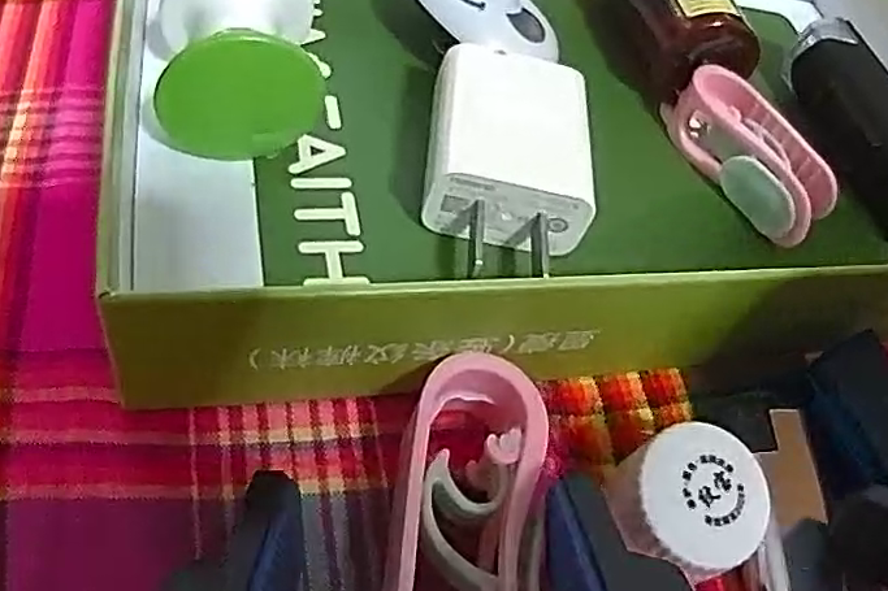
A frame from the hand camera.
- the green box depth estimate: 0.108 meters
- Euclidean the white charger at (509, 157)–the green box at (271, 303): 0.063 meters
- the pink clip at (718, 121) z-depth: 0.180 meters
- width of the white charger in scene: 0.032 meters
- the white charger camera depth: 0.151 meters
